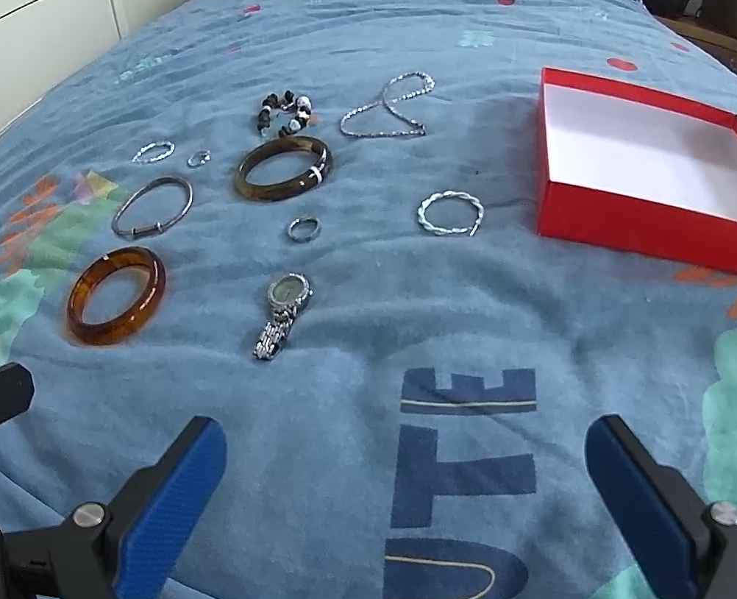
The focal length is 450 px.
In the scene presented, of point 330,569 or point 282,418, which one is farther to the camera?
point 282,418

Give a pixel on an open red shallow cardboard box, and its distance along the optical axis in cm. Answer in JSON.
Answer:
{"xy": [669, 229], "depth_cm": 21.0}

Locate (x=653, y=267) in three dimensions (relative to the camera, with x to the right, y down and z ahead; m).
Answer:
(0.164, -0.018, 0.223)

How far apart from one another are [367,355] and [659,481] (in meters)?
0.154

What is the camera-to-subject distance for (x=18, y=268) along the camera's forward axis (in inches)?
11.70

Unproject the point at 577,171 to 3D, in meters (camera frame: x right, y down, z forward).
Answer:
(0.152, -0.094, 0.296)

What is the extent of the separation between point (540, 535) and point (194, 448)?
13.2 centimetres

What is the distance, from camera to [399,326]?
221 millimetres

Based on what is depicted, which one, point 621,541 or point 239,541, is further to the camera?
point 239,541

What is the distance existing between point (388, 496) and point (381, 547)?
22 millimetres

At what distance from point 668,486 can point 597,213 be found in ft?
0.612

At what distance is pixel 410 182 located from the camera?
11.56 inches

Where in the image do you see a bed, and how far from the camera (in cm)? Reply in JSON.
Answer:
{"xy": [412, 37], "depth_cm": 53.6}

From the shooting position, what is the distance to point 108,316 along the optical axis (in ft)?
0.828

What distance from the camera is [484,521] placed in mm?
157

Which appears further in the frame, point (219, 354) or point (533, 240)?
point (533, 240)

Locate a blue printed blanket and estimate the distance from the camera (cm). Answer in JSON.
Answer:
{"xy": [485, 354], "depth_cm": 20.5}

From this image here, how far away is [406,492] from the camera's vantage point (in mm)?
170

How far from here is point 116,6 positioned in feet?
3.886

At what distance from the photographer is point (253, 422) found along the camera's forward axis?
0.641 feet
